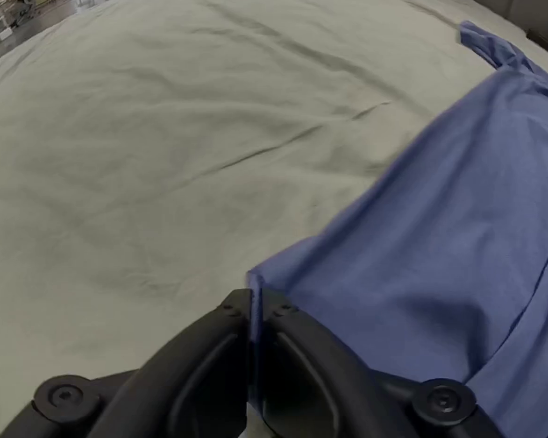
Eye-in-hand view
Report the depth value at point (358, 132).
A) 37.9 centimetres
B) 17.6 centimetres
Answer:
B) 17.6 centimetres
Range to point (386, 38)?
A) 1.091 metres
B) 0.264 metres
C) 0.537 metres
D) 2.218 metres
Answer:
B) 0.264 metres
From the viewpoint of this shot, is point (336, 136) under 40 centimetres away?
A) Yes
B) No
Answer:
A) Yes
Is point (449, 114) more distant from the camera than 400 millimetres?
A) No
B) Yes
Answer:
A) No
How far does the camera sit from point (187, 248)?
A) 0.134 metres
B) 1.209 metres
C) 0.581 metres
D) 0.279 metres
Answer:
A) 0.134 metres
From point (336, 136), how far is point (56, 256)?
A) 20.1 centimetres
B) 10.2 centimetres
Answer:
A) 20.1 centimetres
